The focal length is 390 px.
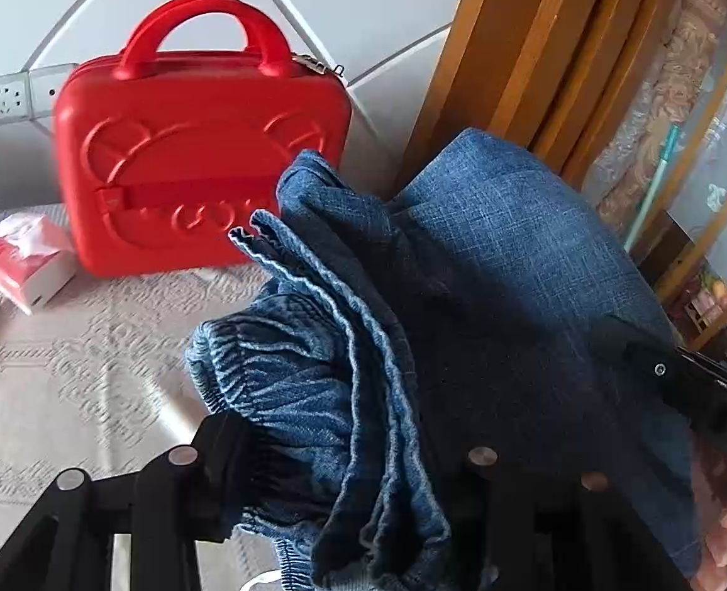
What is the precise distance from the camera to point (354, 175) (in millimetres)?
779

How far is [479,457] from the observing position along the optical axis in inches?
3.23

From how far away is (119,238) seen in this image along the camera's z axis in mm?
339

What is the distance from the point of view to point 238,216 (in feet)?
1.274

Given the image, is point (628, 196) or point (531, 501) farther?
point (628, 196)

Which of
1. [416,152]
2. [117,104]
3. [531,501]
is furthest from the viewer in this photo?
[416,152]

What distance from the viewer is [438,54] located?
61.7 cm

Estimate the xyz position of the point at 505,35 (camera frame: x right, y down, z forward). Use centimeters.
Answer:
(27.1, -46.6, 55.5)

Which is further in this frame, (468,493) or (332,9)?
(332,9)

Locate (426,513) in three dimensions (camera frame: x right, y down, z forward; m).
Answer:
(0.015, 0.048, 0.075)

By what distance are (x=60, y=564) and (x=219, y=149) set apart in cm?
34.9

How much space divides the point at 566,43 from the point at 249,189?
0.673 meters

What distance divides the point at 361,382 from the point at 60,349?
364mm

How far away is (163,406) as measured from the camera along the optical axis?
30.6 centimetres

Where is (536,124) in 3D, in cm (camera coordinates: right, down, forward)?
(37.0, -35.1, 69.8)

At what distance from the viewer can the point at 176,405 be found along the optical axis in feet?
1.026

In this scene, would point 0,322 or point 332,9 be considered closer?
point 0,322

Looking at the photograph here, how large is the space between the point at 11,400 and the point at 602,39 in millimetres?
1096

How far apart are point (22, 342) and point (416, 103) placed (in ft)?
2.470

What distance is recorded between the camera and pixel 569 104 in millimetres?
672

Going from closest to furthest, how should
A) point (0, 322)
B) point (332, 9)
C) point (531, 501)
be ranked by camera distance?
point (531, 501)
point (0, 322)
point (332, 9)

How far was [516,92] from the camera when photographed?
63.4 centimetres

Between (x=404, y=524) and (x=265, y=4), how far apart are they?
64.0 centimetres
